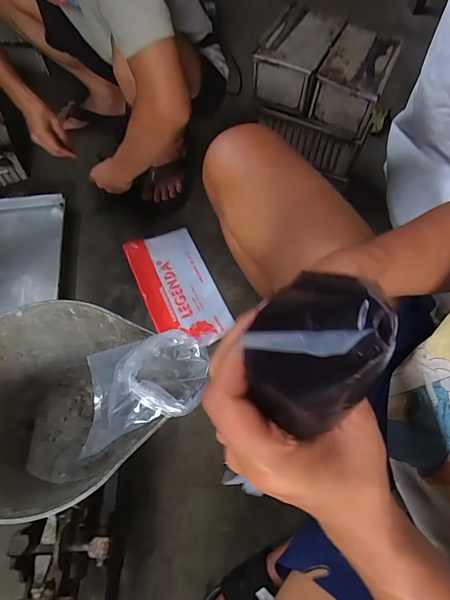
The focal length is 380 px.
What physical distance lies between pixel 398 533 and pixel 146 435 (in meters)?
0.280

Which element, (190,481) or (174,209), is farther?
(174,209)

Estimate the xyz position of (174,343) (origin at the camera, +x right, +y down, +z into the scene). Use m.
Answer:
(-0.057, 0.053, 0.449)

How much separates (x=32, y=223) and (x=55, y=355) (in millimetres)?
510

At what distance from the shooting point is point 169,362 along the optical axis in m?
0.464

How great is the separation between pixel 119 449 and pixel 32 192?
0.728 meters

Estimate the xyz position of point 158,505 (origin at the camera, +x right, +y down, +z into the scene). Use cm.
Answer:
(-10.8, 34.2, 61.8)

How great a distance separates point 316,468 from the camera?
0.562 ft

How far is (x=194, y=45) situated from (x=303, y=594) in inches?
37.48

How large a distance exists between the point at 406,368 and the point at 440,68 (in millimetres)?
651

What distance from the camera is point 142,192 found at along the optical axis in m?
0.950

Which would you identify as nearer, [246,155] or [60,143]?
[246,155]

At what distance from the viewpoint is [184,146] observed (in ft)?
3.361

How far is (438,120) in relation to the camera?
0.780 meters

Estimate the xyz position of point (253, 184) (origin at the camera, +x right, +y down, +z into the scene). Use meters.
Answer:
(0.035, -0.130, 0.450)

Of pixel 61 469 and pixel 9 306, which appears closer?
pixel 61 469

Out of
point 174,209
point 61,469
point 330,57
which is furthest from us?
point 174,209

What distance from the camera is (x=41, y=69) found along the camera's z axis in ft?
4.156

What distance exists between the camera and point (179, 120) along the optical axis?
664 millimetres

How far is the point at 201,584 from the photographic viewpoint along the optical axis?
0.576m

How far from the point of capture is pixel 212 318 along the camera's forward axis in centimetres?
81.4

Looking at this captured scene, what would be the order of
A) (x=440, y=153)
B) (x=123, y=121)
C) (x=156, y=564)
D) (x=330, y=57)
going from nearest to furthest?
(x=156, y=564) < (x=330, y=57) < (x=440, y=153) < (x=123, y=121)

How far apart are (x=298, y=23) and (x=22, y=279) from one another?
2.503 feet
